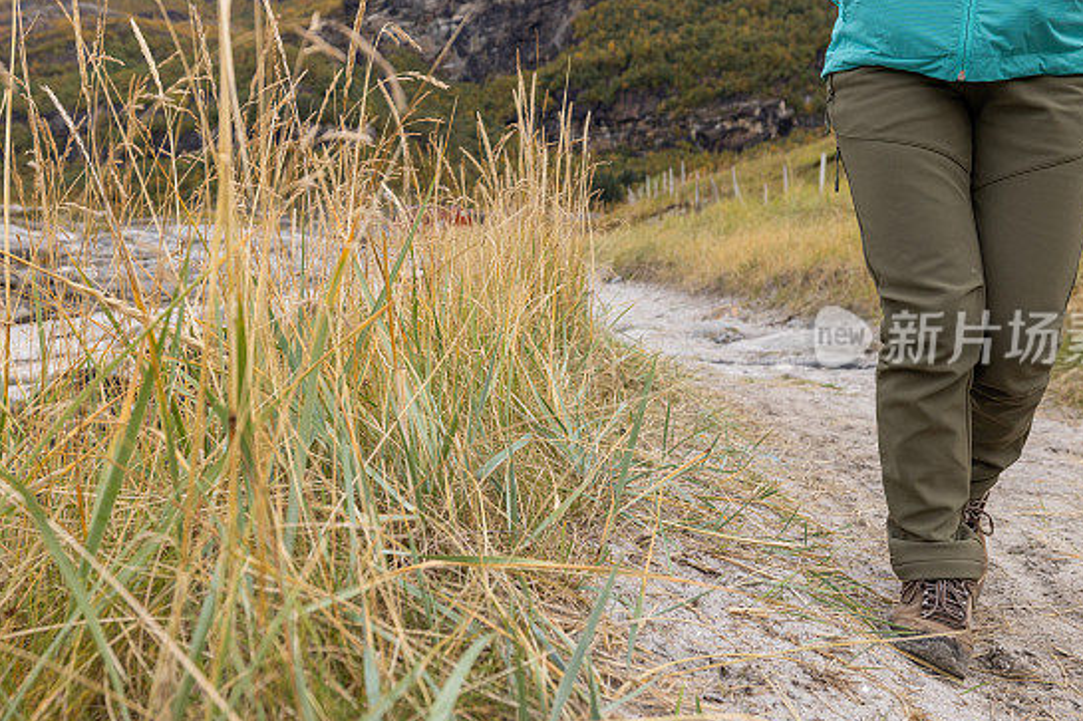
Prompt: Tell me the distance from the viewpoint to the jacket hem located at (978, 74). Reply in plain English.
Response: 1.42 m, roughly.

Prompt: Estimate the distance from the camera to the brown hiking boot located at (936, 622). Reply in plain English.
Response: Estimated at 1.41 m.

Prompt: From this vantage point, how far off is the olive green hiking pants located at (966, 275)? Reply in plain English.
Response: It's roughly 1.43 m from the lens.

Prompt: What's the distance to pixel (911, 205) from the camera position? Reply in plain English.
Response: 1.44 m from the camera.

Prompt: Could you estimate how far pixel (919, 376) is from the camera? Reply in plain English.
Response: It's 1.45 m away.

